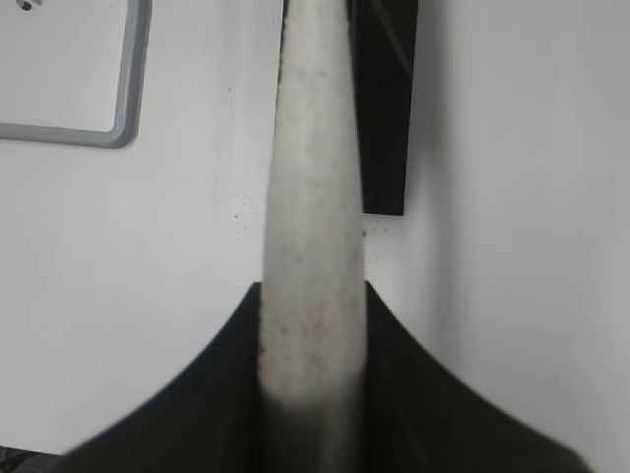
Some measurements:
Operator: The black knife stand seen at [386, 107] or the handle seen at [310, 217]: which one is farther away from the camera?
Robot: The black knife stand
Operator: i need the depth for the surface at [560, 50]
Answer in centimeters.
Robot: ~27 centimeters
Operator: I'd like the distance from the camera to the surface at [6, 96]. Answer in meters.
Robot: ~0.30 meters
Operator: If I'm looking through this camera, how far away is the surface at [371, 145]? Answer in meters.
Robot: ~0.28 meters
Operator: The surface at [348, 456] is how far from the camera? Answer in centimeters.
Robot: ~8 centimeters
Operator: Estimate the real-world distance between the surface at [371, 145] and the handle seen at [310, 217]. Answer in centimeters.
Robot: ~21 centimeters
